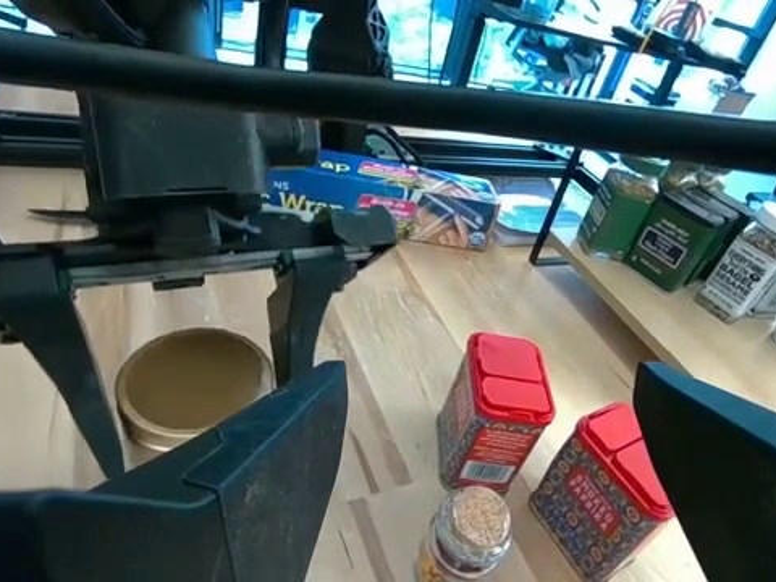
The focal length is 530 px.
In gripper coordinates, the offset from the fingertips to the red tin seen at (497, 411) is 2 centimeters to the right, 10 centimeters down and 15 centimeters forward.
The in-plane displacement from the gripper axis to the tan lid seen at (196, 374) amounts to 11 centimeters to the left and 5 centimeters down.
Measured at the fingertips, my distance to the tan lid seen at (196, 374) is 15 centimeters.
